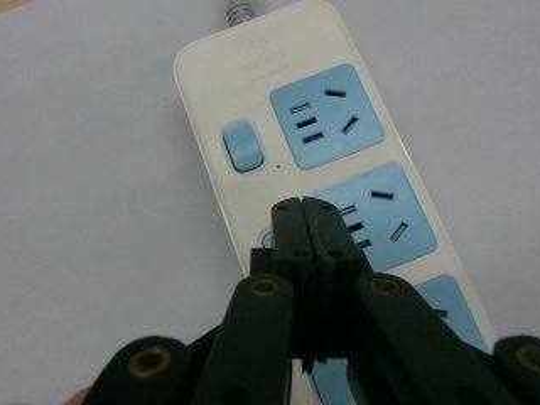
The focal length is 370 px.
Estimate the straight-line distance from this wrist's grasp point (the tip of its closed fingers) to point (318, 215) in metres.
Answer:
0.019

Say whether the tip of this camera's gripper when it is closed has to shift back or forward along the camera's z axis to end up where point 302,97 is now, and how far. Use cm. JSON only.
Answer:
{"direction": "forward", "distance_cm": 2.4}

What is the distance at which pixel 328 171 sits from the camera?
0.131 meters

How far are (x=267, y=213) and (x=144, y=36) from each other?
0.119 metres

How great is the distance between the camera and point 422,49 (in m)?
0.172

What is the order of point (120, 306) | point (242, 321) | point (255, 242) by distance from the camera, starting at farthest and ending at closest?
1. point (120, 306)
2. point (255, 242)
3. point (242, 321)

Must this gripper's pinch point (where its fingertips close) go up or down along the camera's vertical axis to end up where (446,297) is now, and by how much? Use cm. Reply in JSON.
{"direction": "down", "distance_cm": 2.4}

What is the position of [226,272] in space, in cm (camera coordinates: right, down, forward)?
(-1.8, 3.0, 15.6)

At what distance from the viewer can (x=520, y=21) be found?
17.2 cm

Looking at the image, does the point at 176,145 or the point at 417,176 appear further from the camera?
the point at 176,145

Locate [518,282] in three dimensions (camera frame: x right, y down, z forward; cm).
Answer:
(10.2, 3.3, 14.8)

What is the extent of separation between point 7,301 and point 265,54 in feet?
0.498

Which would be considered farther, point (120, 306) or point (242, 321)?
point (120, 306)

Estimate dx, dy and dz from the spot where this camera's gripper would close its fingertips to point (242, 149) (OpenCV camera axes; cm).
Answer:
(-2.0, -2.7, 2.0)

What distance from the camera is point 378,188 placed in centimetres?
12.8

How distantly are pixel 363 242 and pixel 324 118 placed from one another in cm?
4.7

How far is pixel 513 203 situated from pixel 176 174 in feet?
0.483

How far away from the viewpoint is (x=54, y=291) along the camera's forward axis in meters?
0.158

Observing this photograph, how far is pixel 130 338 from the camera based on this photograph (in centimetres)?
15.2

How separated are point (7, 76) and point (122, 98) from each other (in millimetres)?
62

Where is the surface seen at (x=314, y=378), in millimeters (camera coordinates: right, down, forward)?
(13, 52, 107)

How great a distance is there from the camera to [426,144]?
0.532ft

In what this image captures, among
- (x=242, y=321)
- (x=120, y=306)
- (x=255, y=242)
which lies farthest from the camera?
(x=120, y=306)

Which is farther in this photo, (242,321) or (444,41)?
(444,41)

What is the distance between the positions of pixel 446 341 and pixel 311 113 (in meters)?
0.097

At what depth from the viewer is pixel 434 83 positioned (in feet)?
0.550

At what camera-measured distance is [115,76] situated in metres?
0.179
